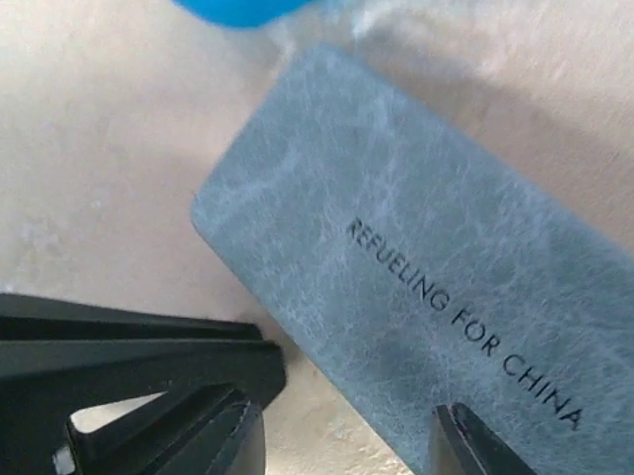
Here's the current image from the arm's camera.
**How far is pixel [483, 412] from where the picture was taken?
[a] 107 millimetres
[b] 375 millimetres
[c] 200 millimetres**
a

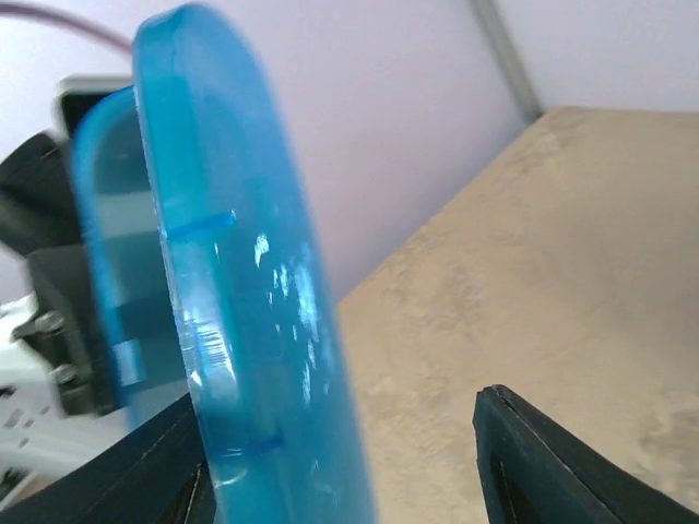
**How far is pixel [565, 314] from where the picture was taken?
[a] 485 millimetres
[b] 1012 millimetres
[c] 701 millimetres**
a

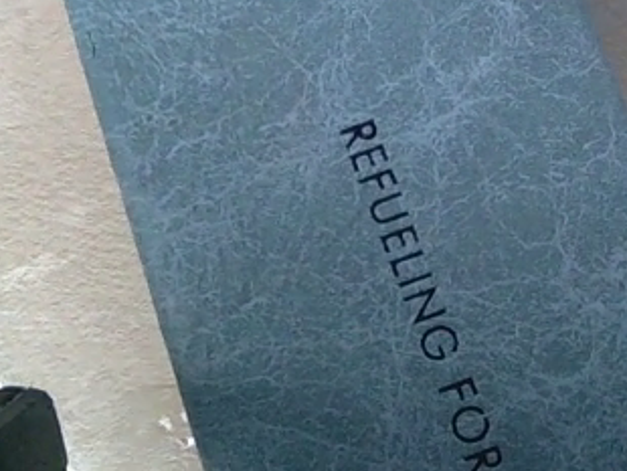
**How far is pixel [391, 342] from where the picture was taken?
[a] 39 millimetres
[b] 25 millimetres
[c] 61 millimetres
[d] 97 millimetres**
d

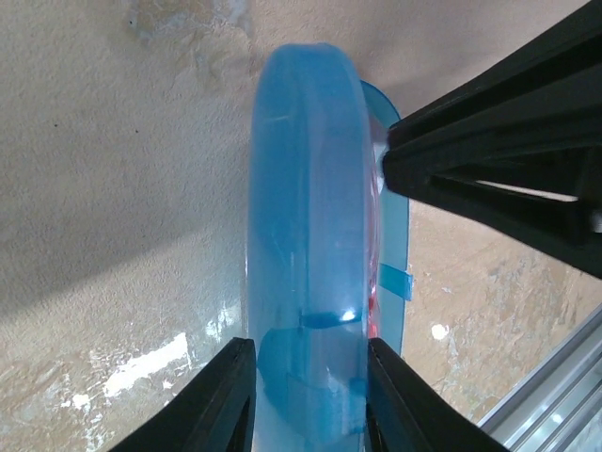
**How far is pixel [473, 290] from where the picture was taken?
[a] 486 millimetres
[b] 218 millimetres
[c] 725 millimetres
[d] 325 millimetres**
b

